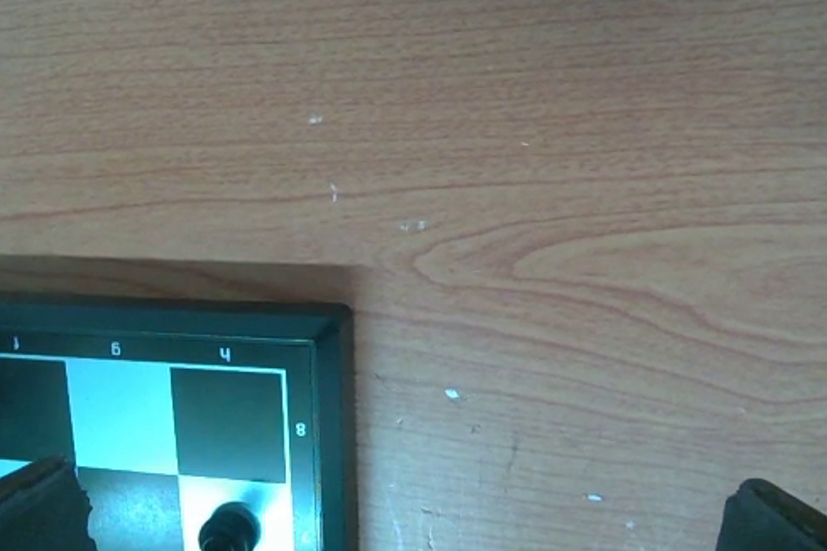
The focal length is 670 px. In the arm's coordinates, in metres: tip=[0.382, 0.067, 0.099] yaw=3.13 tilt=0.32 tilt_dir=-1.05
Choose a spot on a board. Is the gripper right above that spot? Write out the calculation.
Board: pixel (185, 409)
Where the gripper would land: (464, 344)
Gap right in the picture ≈ -0.074 m
Gap up in the picture ≈ -0.018 m
Picture right, in the arm's axes = (cos(yaw), sin(yaw)) = (cos(3.13), sin(3.13)) = (-1.000, 0.012)
Picture up, in the arm's axes = (-sin(yaw), cos(yaw)) = (-0.012, -1.000)
Move = gap right · picture right + gap up · picture up = -0.074 · (-1.000, 0.012) + (-0.018) · (-0.012, -1.000) = (0.074, 0.017) m
Target = tip + move = (0.382, 0.067) + (0.074, 0.017) = (0.456, 0.084) m
Distance to move = √(0.074² + 0.017²) = 0.076 m
Lined up (within 0.02 m)? 0.076 ≥ 0.02, so no
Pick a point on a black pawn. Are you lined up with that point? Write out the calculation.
Black pawn: pixel (229, 534)
Where the gripper would land: (464, 344)
Gap right in the picture ≈ -0.060 m
Gap up in the picture ≈ -0.052 m
Picture right, in the arm's axes = (cos(yaw), sin(yaw)) = (cos(3.13), sin(3.13)) = (-1.000, 0.012)
Picture up, in the arm's axes = (-sin(yaw), cos(yaw)) = (-0.012, -1.000)
Move = gap right · picture right + gap up · picture up = -0.060 · (-1.000, 0.012) + (-0.052) · (-0.012, -1.000) = (0.061, 0.051) m
Target = tip + move = (0.382, 0.067) + (0.061, 0.051) = (0.443, 0.118) m
Distance to move = √(0.061² + 0.051²) = 0.080 m
Lined up (within 0.02 m)? 0.080 ≥ 0.02, so no
